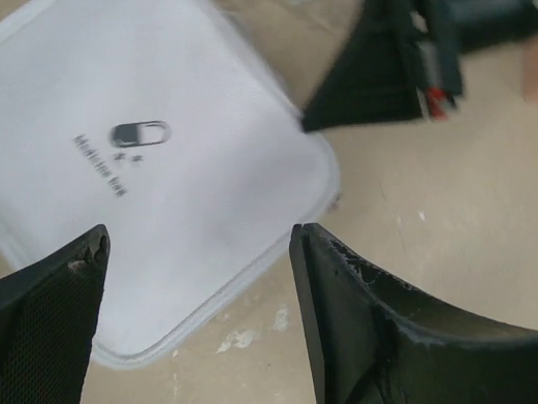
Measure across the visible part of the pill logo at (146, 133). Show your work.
Actual span: about 4.3 cm
Endpoints: (110, 137), (170, 131)
Apparent span = sqrt((170 - 110)^2 + (137 - 131)^2) = 60 px
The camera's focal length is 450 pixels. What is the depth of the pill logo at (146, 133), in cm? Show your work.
Distance from the camera = focal length * actual span / apparent span = 450 * 4.3 / 60 = 32.2 cm
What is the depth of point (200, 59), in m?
0.328
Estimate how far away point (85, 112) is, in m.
0.319
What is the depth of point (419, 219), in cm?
39.5
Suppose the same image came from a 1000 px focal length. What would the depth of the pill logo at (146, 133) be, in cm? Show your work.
Distance from the camera = focal length * actual span / apparent span = 1000 * 4.3 / 60 = 71.7 cm
